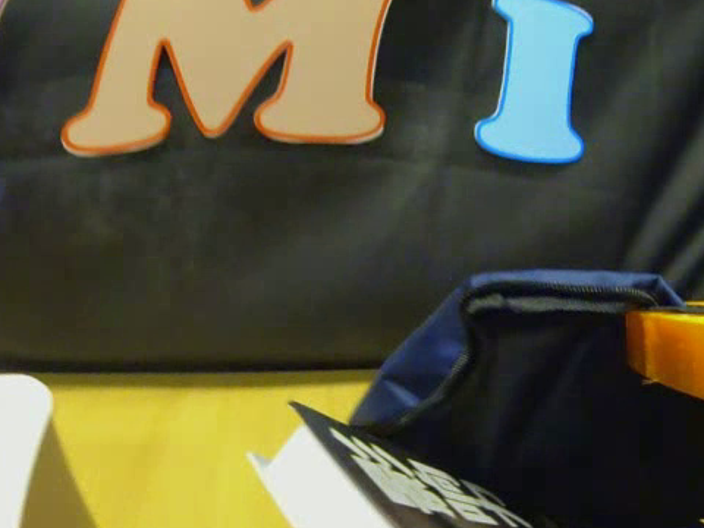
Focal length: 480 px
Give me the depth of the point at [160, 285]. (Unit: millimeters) roughly 542 millimeters
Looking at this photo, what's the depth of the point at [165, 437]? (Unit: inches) roughly 17.8 inches
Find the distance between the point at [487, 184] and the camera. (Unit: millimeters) roughly 579 millimeters
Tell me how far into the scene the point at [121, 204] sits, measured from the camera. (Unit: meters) roughly 0.488 meters
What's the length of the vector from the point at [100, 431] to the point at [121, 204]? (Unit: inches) roughly 11.0 inches
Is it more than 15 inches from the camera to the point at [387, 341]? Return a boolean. true
